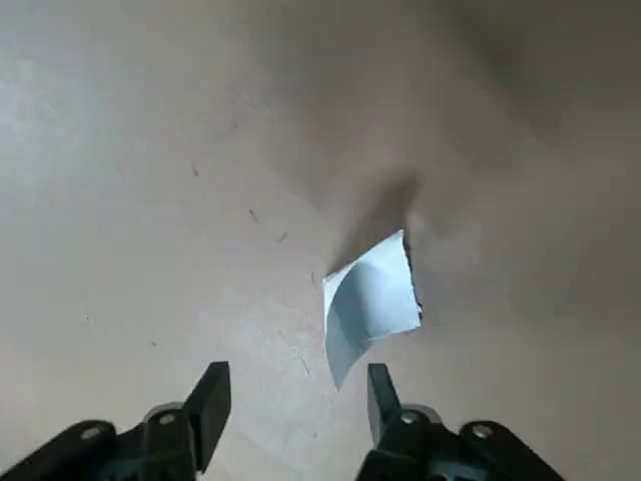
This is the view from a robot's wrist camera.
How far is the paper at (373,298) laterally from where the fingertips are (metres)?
right 0.036 m
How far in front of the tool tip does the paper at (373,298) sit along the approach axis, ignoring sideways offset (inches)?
2.2 in
